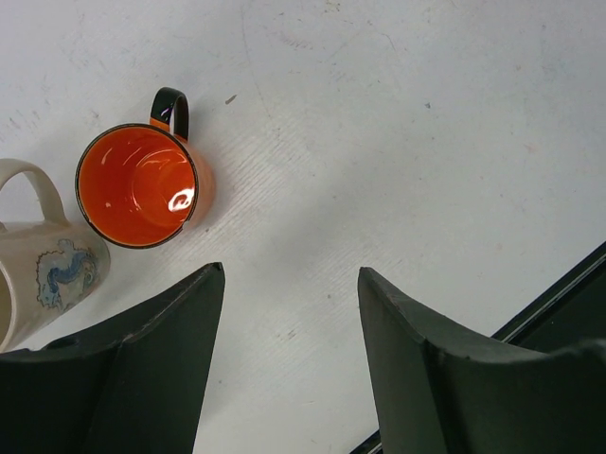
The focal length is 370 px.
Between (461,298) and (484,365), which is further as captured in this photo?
(461,298)

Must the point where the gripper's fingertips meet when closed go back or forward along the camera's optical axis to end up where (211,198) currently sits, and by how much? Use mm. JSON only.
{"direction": "forward", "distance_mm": 179}

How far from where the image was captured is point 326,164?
35.1cm

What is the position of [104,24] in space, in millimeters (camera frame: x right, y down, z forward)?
(-176, -186, 330)

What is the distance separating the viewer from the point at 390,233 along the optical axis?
0.360 metres

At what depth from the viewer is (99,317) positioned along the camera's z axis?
0.356 meters

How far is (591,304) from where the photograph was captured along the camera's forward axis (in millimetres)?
376

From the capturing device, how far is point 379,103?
1.139ft

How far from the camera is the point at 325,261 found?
0.360m

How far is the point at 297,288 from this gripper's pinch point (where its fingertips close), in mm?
216

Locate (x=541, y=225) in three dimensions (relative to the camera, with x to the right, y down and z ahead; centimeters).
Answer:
(23.8, -0.6, 36.5)

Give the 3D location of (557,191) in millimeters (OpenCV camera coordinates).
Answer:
(252, -39, 363)

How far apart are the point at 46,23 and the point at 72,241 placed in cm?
20.1

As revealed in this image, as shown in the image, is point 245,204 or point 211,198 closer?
point 211,198

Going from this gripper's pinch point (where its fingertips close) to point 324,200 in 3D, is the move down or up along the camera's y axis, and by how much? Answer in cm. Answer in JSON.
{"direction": "up", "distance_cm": 4.6}

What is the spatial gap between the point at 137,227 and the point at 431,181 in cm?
26.9

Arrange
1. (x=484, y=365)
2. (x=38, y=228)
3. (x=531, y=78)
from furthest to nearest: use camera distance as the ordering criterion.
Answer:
(x=531, y=78) → (x=38, y=228) → (x=484, y=365)

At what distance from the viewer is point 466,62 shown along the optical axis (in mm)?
346

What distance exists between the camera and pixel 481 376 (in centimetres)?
4.7

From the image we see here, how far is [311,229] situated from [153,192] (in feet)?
0.493

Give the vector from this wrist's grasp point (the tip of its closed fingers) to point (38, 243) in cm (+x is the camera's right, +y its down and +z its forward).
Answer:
(-17.8, -0.9, 10.7)

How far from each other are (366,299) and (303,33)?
29.3 cm

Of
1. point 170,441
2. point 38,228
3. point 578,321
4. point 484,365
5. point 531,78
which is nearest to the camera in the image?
point 484,365

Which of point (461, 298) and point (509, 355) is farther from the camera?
point (461, 298)

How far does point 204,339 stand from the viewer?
4.88 inches

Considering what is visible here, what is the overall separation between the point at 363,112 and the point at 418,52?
0.246 feet

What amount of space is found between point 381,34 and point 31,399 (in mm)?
372
